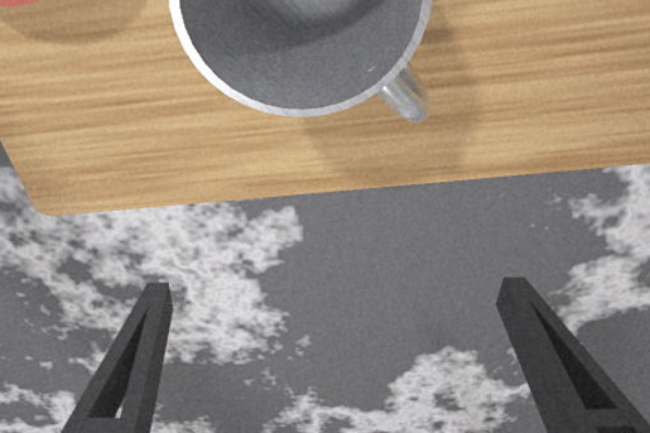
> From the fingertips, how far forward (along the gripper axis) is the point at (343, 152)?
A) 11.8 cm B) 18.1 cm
B) 18.1 cm
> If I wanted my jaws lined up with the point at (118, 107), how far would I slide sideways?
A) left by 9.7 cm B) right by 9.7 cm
A) left by 9.7 cm
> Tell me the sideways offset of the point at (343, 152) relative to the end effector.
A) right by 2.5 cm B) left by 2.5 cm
A) right by 2.5 cm
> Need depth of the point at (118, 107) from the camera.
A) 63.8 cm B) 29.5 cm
B) 29.5 cm
